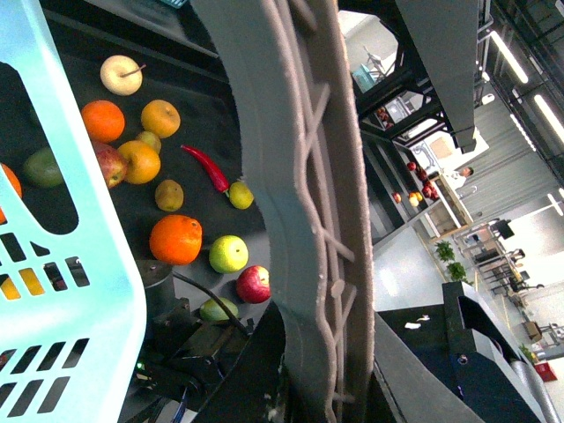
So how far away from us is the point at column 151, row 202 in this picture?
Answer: The camera is 69.2 centimetres from the point at column 151, row 202.
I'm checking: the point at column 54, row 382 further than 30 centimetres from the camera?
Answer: Nope.
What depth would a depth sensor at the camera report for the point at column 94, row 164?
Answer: 20.6 centimetres or so.
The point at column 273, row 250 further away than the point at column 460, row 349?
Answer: Nope.
